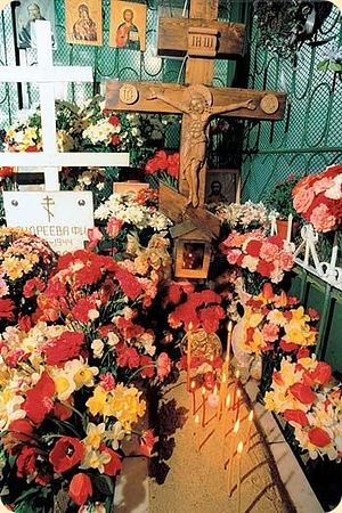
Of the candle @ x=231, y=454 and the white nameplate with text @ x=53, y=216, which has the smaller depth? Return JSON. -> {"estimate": "candle"}
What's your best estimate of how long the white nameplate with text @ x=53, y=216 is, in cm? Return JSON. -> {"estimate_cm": 34.7}
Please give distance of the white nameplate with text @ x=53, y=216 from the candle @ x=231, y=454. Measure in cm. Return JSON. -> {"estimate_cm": 109.8}
